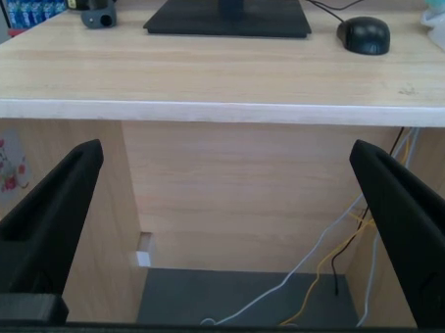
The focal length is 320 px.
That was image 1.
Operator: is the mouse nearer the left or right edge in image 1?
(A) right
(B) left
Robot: (A)
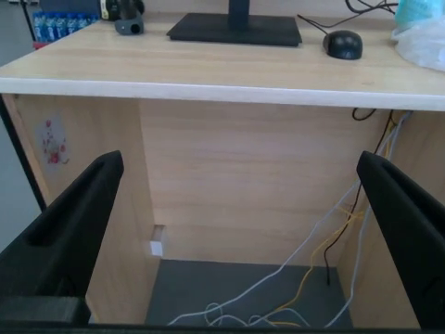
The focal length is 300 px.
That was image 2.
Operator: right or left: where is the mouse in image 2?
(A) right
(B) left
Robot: (A)
